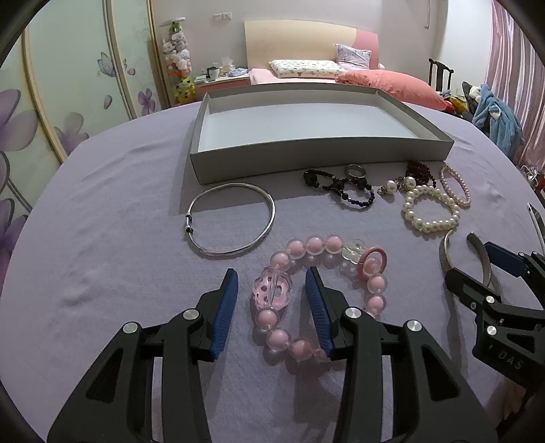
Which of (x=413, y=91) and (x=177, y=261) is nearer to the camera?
(x=177, y=261)

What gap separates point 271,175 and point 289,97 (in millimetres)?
201

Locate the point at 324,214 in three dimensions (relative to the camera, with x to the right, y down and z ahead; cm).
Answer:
(3.9, -0.5, 15.5)

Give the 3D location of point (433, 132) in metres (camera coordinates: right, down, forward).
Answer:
(0.245, -0.136, 0.227)

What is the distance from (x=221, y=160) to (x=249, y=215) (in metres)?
0.05

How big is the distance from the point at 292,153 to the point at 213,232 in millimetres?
88

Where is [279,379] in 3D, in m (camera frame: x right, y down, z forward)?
(0.004, 0.082, 0.087)

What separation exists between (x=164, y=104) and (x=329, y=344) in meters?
2.28

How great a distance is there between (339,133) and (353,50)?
7.229 feet

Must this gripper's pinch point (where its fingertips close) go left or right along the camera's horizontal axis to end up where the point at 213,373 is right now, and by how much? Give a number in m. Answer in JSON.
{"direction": "left", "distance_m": 0.031}

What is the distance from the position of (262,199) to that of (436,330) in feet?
0.54

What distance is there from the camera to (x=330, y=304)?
8.3cm

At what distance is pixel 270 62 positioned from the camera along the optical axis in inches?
62.94

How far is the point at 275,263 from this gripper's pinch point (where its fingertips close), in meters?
0.01

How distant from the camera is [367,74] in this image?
978mm

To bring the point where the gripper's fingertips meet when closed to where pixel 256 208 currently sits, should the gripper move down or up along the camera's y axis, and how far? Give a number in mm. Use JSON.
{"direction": "up", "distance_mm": 45}

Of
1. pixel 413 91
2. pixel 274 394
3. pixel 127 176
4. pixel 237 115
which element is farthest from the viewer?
pixel 413 91

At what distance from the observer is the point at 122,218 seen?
0.522ft

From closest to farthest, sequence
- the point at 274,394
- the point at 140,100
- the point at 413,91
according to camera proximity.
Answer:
the point at 274,394 → the point at 413,91 → the point at 140,100

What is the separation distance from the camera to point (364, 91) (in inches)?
12.26

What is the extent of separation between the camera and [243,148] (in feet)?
0.50

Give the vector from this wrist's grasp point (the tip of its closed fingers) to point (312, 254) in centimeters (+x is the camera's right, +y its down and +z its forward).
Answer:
(2.6, -1.4, 0.2)

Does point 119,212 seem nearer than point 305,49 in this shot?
Yes

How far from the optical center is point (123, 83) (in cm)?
89.0

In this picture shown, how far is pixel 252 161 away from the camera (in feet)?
0.54

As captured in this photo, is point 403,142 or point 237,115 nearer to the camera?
point 403,142

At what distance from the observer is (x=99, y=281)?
0.390 ft
